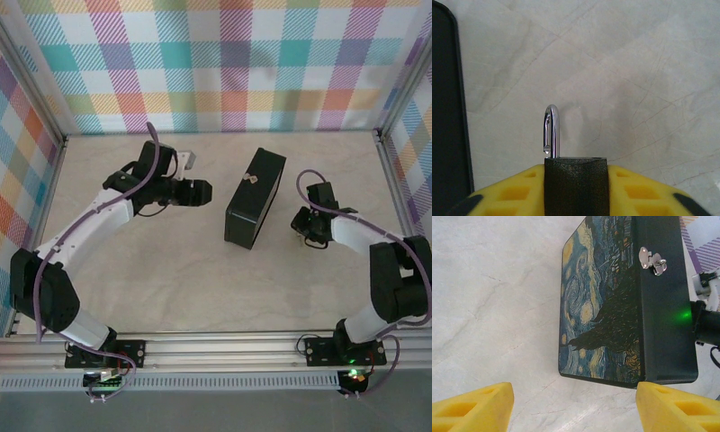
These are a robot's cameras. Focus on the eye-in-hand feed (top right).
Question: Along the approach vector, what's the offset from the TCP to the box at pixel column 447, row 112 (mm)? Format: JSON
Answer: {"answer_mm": 72}

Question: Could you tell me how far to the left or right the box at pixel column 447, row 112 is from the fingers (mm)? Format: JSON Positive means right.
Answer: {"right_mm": -115}

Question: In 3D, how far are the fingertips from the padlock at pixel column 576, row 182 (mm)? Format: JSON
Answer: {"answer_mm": 13}

